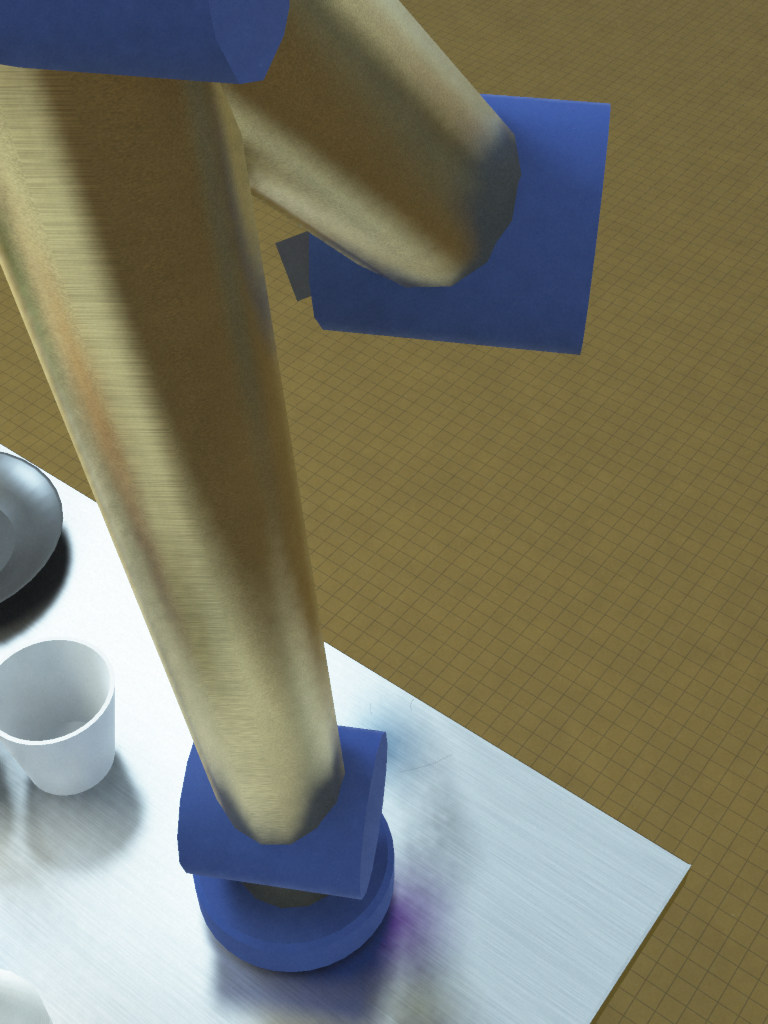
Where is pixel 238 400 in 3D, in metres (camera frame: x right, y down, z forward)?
(-0.046, -0.035, 0.401)

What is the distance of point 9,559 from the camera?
1025mm

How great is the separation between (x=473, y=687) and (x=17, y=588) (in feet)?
3.551

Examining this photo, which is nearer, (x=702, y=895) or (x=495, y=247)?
(x=495, y=247)

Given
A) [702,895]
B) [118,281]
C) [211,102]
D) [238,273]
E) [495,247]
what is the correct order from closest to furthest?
[211,102] < [118,281] < [238,273] < [495,247] < [702,895]

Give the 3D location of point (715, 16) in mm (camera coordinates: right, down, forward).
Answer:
(914, -1366, 3508)

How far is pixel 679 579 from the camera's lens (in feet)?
6.895

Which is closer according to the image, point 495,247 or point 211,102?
point 211,102

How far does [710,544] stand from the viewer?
2155 mm

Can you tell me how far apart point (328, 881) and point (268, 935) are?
76mm

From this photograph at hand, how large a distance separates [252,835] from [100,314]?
43.3 centimetres

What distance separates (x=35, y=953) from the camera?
2.630 ft

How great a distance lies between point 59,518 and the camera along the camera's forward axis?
103.0 centimetres

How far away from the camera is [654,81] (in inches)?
128.27

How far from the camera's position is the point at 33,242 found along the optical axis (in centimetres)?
33.2

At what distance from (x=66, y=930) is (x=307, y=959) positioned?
0.160 m

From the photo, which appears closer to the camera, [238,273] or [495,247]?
[238,273]

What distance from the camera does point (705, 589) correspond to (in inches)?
82.14

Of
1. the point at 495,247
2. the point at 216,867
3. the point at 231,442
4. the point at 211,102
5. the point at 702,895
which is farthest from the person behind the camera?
the point at 702,895

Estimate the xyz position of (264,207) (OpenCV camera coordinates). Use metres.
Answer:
(-0.270, -0.687, 2.870)

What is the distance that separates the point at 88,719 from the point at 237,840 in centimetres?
23.5

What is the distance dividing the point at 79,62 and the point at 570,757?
168.9cm

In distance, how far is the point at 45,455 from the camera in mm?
2316
